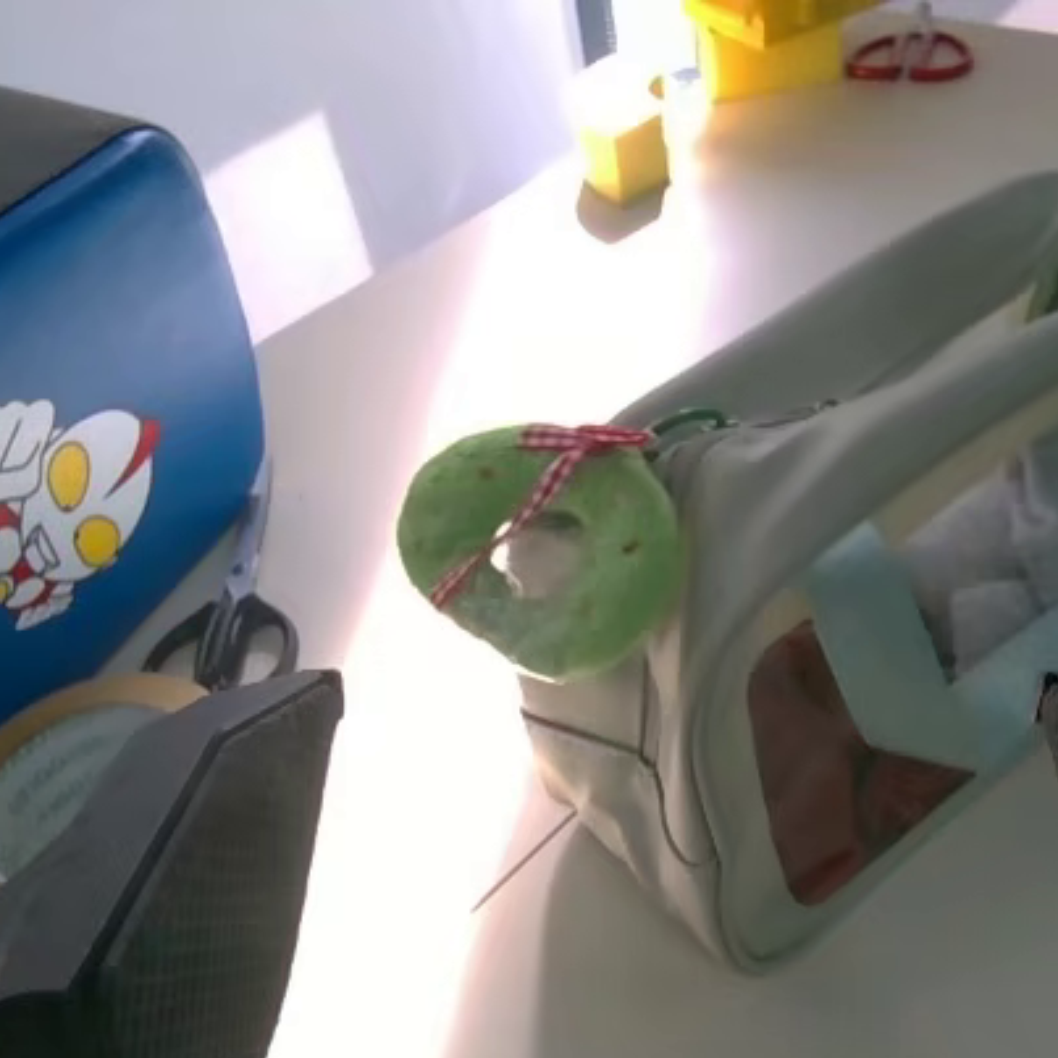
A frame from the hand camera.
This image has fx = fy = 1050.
Q1. If the fingers spread to 90 millimetres, is the green plush keychain narrow enough for them? (Y/N)
A1. Y.

Q2. Taking the tape roll as the reference point, is the green plush keychain to the right or to the left in the picture?
A2. right

Q3. Which way does the green plush keychain need to move relative to the camera to reach the tape roll, farther or closer?
A3. farther

Q4. Does the green plush keychain need to move down or up in the image so that it reaches the tape roll?
A4. down

